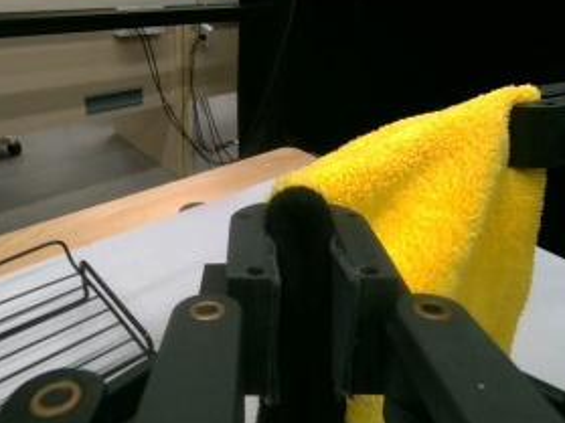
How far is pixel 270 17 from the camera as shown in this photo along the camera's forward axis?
4.545 ft

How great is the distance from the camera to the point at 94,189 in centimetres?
166.5

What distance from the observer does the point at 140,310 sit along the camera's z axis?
0.37 metres

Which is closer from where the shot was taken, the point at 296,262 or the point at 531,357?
the point at 296,262

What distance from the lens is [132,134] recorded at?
6.531 feet

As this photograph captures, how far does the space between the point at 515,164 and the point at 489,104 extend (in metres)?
0.03

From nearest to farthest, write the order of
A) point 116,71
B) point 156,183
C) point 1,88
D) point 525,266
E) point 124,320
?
point 525,266
point 124,320
point 1,88
point 116,71
point 156,183

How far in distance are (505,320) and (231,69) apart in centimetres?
165.6

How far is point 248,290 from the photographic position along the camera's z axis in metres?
0.07

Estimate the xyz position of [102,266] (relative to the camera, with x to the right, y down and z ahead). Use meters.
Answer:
(-0.173, 0.053, 0.409)

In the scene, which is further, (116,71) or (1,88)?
(116,71)

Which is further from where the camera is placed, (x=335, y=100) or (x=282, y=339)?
(x=335, y=100)

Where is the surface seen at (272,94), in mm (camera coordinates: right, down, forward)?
(-37, -396, 1491)

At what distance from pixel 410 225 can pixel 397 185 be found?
13 millimetres

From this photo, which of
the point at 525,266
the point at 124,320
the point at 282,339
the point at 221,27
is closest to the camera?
the point at 282,339

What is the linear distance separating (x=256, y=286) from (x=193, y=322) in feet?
0.04

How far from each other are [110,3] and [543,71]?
120.4 centimetres

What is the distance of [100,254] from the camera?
1.385ft

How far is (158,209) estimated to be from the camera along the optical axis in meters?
0.54

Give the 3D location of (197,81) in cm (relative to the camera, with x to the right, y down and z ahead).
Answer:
(-31.9, -48.2, 162.1)

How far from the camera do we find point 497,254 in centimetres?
16.8

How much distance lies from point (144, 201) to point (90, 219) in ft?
0.24

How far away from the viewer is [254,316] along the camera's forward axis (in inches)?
2.62
